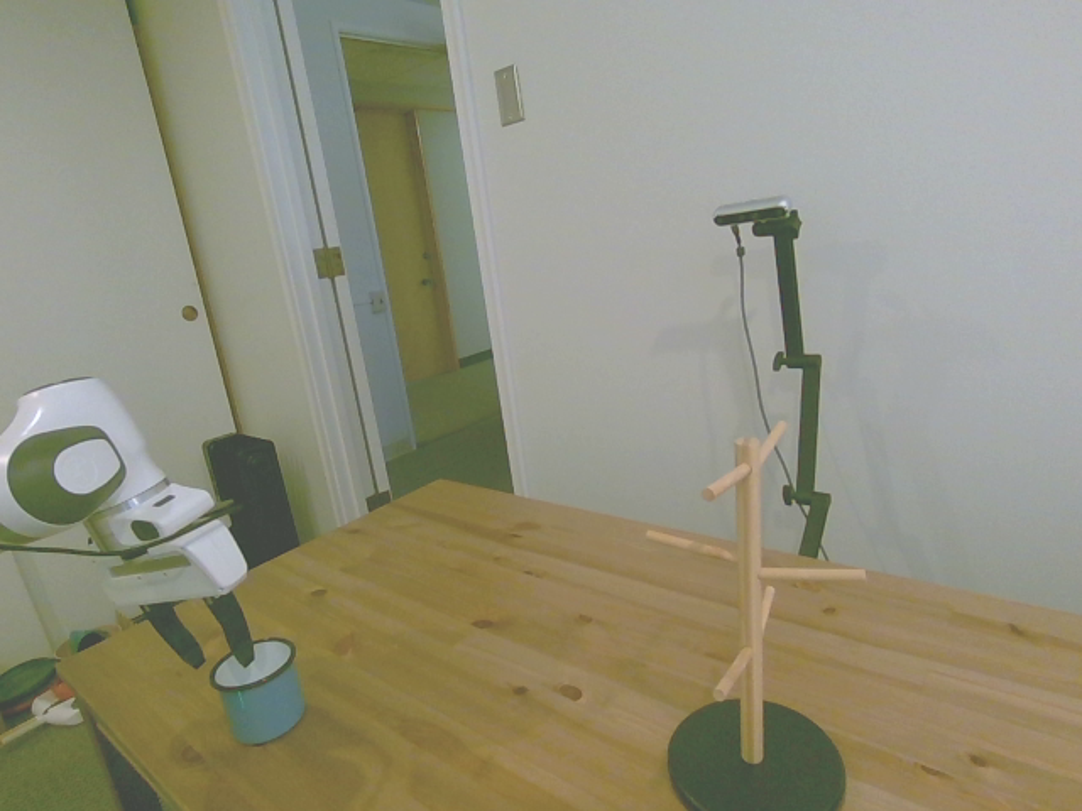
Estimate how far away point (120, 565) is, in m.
0.733
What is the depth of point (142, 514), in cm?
66.6
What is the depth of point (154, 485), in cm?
69.6
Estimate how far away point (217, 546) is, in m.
0.683
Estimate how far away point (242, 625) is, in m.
0.736
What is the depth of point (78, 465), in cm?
59.9
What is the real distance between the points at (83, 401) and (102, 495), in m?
0.105
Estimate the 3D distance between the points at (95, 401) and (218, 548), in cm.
19.0
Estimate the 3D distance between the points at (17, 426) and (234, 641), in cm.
30.1
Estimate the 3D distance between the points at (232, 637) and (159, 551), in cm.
12.2
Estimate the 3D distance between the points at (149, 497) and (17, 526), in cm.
12.2
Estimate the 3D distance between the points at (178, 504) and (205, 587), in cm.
9.1
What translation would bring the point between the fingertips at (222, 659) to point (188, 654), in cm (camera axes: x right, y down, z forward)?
-4.3, -0.3, 0.8
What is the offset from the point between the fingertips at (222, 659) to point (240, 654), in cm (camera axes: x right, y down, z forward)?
3.6, -1.8, -3.2
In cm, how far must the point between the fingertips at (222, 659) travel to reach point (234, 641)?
6.1
